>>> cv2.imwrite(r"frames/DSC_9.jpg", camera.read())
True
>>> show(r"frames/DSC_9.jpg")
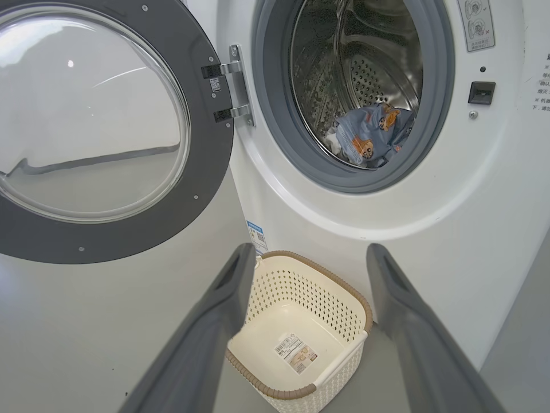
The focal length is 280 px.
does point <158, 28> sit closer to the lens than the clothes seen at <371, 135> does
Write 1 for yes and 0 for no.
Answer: 1
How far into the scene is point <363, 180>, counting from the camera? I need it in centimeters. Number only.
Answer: 40.8
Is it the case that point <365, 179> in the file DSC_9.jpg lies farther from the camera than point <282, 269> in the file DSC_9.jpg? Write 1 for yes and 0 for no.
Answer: 0
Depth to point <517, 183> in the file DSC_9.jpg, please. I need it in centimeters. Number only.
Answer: 24.1
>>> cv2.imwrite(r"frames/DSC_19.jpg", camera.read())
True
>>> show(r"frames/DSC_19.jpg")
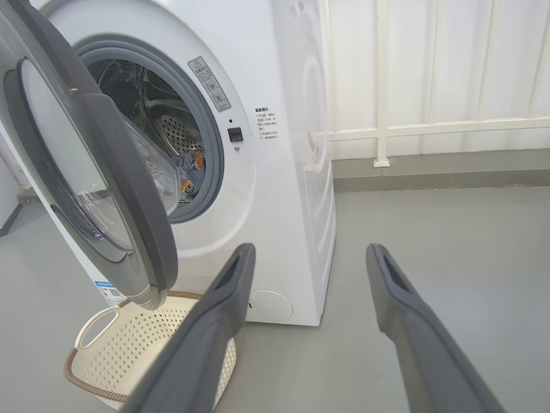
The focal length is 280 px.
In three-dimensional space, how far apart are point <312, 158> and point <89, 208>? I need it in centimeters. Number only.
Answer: 40.7
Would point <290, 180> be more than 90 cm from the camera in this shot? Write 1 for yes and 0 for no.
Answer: 0
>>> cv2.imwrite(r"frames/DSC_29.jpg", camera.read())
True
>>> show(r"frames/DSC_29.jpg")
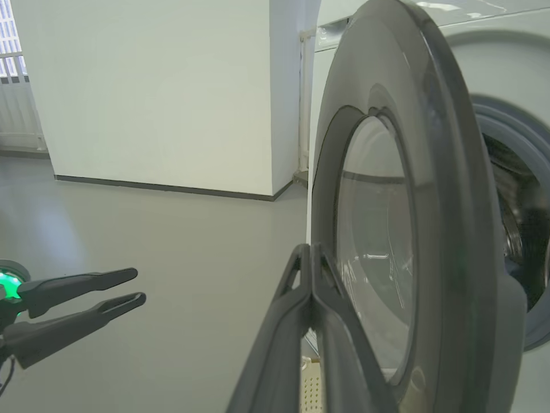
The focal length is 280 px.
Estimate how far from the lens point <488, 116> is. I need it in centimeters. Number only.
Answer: 24.9
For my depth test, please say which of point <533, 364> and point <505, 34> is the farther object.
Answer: point <533, 364>
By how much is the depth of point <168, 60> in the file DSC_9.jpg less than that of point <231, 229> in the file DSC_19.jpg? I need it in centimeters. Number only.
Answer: 11.0
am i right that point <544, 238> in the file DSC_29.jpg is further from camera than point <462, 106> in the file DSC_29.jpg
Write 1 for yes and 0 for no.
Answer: 1
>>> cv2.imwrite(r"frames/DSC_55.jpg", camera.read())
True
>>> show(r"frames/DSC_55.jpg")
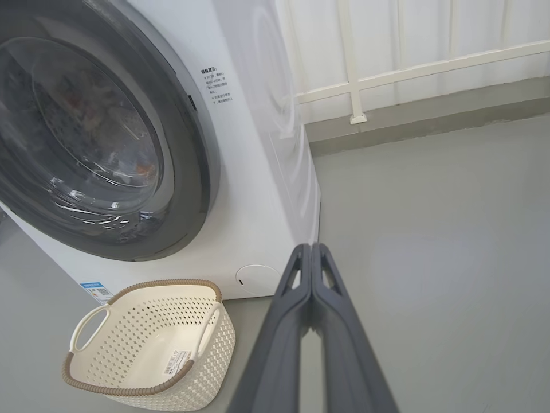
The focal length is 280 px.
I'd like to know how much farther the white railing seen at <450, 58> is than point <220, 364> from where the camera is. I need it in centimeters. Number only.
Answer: 43.5
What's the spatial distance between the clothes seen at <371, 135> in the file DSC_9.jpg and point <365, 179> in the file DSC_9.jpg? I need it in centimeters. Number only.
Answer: 11.1
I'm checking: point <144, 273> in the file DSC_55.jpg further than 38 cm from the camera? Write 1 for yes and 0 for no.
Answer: 1
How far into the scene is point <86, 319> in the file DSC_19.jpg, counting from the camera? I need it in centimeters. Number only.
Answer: 78.4
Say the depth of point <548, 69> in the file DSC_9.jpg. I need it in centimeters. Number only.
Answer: 19.0
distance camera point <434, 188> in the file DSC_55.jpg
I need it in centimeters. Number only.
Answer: 74.5
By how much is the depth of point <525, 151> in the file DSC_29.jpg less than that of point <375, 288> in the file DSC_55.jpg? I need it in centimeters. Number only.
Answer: 32.7
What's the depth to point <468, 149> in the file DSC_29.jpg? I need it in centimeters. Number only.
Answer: 10.0
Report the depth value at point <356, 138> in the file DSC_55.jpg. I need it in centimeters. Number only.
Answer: 104.7
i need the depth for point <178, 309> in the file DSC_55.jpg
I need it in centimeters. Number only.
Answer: 63.2
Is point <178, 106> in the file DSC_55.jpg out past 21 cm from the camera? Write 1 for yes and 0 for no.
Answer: 1
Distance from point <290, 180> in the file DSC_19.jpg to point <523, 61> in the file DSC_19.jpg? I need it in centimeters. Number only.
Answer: 101.8
